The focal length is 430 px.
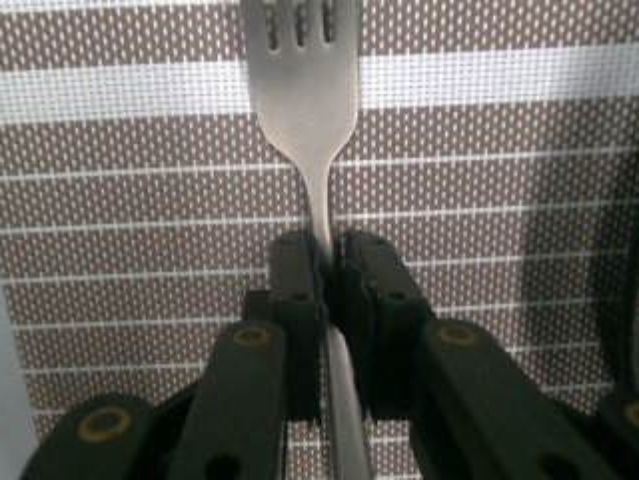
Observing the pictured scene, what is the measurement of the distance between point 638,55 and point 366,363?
0.09 m

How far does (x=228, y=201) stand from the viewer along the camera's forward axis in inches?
4.03

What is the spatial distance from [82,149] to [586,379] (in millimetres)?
144

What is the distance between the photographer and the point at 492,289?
0.12 m

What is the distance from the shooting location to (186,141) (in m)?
0.10

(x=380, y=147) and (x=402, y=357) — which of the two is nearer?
(x=402, y=357)

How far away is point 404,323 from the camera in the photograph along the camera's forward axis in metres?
0.07

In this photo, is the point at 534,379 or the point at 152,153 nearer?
the point at 152,153

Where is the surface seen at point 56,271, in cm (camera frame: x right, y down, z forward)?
(-6.6, 0.8, 10.4)

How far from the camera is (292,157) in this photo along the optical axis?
0.326 feet

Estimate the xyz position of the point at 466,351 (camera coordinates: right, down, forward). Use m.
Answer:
(0.021, 0.016, 0.065)

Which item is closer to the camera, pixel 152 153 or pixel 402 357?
pixel 402 357

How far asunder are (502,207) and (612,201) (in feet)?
0.09

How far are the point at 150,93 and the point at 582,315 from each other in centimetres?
12.1

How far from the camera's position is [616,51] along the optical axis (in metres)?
0.10

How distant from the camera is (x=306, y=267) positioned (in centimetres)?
8.1

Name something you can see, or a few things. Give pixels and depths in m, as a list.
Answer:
- brown striped placemat (116, 201): 0.100 m
- silver fork (302, 91): 0.095 m

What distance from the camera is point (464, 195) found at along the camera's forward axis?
0.351 feet
